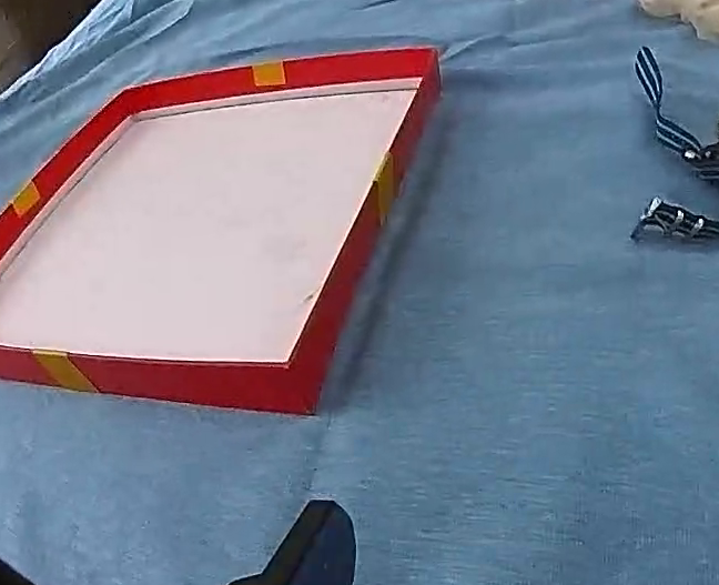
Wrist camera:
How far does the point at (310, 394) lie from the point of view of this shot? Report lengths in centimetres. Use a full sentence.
Seen from the camera, the point at (310, 394) lies at a depth of 26.2 cm.
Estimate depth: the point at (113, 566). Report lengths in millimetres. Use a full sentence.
Measured from the camera, the point at (113, 566) is 236 mm away.
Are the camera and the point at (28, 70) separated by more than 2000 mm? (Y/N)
N.
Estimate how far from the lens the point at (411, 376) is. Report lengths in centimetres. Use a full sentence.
The point at (411, 376) lies at roughly 26.6 cm from the camera.
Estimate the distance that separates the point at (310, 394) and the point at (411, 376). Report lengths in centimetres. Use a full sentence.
The 3D distance between the point at (310, 394) and the point at (411, 376) comes to 4.0 cm.
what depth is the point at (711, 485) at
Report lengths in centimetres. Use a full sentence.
Relative to the camera, the point at (711, 485) sits at a depth of 19.5 cm.
